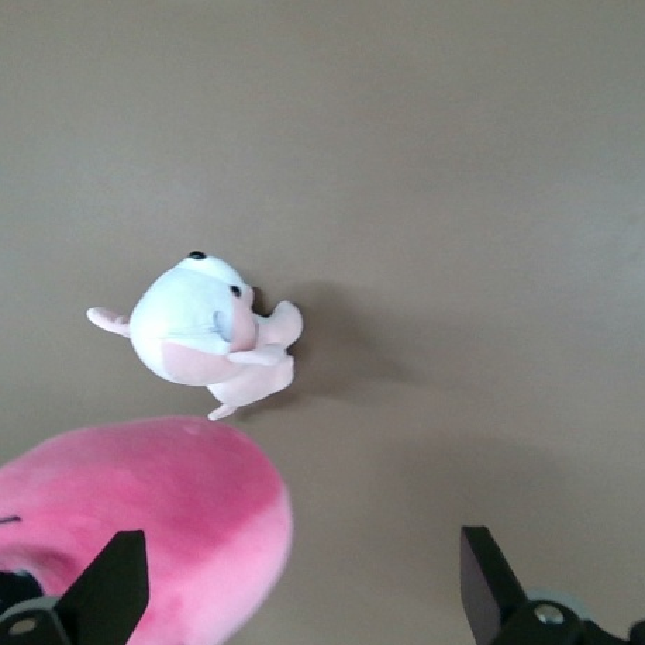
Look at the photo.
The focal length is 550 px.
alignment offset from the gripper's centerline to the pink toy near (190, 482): left by 6 cm and down by 2 cm
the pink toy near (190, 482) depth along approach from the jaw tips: 10 cm
